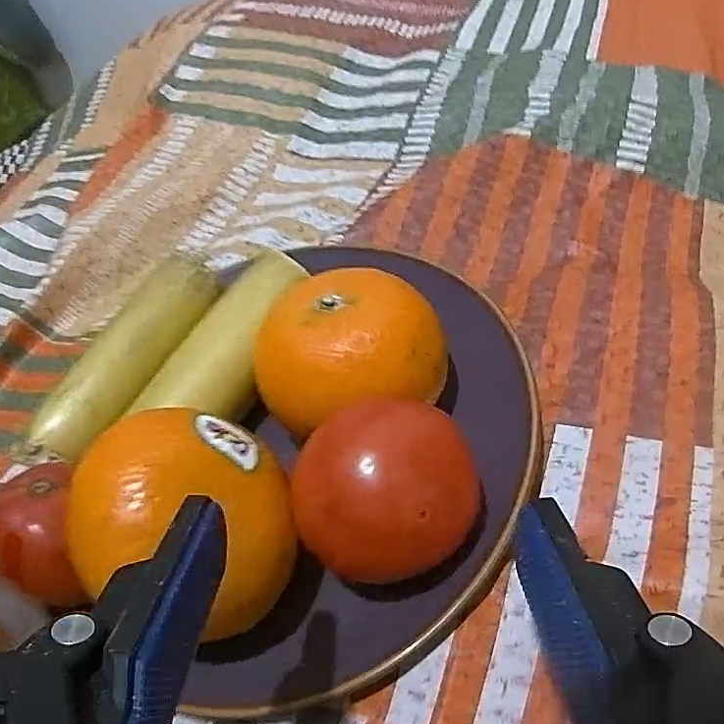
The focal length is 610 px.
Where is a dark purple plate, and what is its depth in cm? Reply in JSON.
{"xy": [332, 641], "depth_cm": 15.4}
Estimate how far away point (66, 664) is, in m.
0.066
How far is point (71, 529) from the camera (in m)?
0.150
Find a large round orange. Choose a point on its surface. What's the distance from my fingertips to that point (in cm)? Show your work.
Where the fingertips would meet: at (372, 532), depth ≈ 12.9 cm
Large round orange: at (348, 336), depth ≈ 18.1 cm
Ahead = object depth - fingertip depth = 18.1 - 12.9 = 5.2 cm
Right of the fingertips ≈ -0.7 cm
Down from the fingertips ≈ -4.5 cm
Total distance = √(ahead² + right² + down²) = √(5.2² + (-0.7)² + (-4.5)²) = 6.9 cm
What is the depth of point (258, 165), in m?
0.371
